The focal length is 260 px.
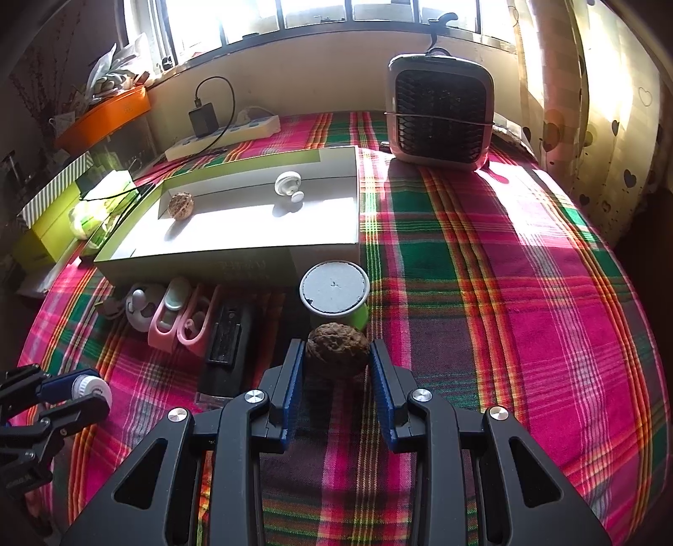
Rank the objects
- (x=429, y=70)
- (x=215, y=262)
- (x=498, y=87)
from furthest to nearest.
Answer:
(x=498, y=87), (x=429, y=70), (x=215, y=262)

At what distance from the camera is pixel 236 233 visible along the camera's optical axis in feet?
0.696

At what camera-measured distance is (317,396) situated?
121mm

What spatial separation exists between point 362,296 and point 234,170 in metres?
0.222

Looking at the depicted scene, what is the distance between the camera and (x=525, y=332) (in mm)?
126

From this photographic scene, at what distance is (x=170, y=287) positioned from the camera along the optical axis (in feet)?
0.484

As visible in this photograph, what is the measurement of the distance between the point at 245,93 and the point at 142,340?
0.553 m

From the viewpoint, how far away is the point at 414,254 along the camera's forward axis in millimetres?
176

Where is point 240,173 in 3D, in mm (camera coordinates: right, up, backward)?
(-103, 119, -254)

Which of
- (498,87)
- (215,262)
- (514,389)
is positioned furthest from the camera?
(498,87)

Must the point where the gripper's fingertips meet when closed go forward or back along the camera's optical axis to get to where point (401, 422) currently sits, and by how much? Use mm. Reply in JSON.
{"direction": "back", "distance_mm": 58}

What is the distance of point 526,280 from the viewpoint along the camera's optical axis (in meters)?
0.150

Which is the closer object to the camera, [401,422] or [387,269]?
[401,422]

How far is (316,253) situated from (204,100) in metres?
0.592

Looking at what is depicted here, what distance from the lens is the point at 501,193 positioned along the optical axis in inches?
8.83

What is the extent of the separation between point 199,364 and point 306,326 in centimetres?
7.1

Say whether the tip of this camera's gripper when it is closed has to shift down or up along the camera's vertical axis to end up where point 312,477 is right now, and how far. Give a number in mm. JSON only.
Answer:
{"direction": "down", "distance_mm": 53}

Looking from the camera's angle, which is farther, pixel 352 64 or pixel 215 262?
pixel 352 64

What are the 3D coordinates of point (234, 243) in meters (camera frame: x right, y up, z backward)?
(-0.083, 0.032, -0.203)

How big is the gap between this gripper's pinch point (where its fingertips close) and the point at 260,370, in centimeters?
4.4

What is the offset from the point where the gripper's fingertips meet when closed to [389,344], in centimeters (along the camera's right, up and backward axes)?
(2.9, 0.3, -0.7)

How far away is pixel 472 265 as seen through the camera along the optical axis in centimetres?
16.5

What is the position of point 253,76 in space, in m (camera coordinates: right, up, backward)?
(-0.176, 0.449, -0.413)

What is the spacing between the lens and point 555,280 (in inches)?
5.75

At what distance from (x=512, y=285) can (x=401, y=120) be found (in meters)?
0.197

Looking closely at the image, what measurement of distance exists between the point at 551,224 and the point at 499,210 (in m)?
0.064

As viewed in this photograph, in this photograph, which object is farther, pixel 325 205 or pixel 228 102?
pixel 228 102
